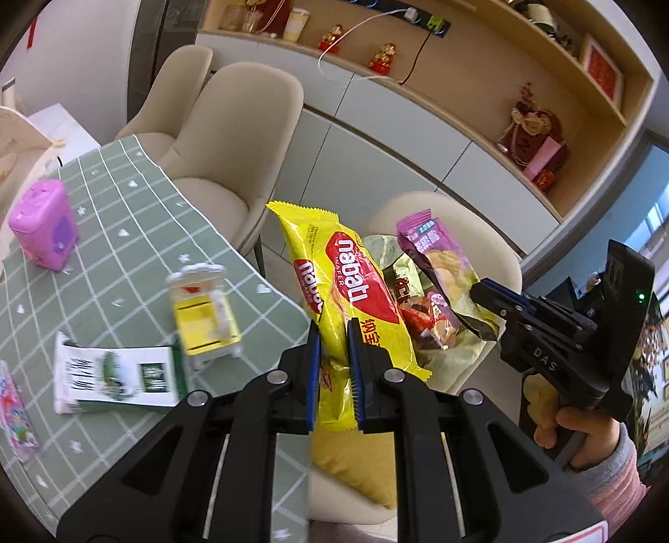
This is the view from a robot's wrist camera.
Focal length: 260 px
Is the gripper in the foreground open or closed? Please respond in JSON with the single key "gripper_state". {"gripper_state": "closed"}
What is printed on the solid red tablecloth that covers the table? The tablecloth is not solid red; it is greyish green with a pattern of white lines.
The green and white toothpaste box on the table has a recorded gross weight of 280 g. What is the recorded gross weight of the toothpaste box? 280 g
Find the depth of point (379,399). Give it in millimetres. 69
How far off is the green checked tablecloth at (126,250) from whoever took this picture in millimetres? 251
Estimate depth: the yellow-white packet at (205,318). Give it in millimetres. 224
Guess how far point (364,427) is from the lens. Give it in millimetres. 63
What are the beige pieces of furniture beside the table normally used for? Sitting on
